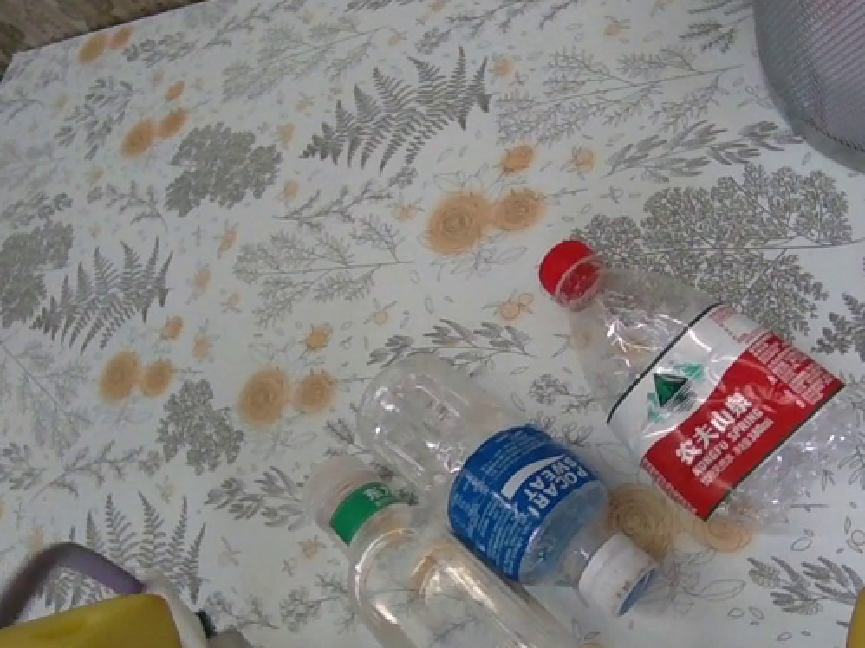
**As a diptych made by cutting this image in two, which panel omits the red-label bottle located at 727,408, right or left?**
left

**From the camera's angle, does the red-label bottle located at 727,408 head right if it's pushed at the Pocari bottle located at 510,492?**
no

